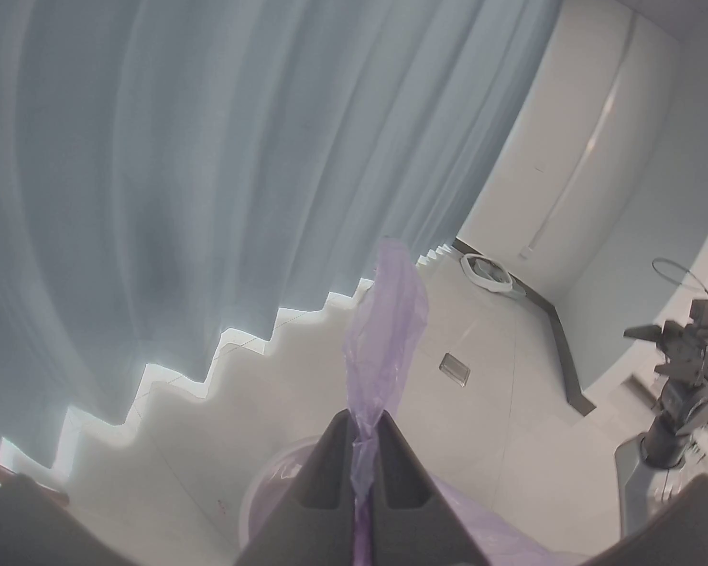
> What distance separates the spot at x=288, y=160 from the camera? Report lengths in cm.
About 39.4 centimetres
> Less than 16 centimetres from the camera: is that where the spot at x=296, y=88 is? (yes/no)
No
> Would you say the spot at x=320, y=91 lies more than 20 centimetres from where the camera is? (yes/no)
Yes
> For this image, is the spot at x=223, y=450 less than 71 centimetres away from the camera? (yes/no)
Yes
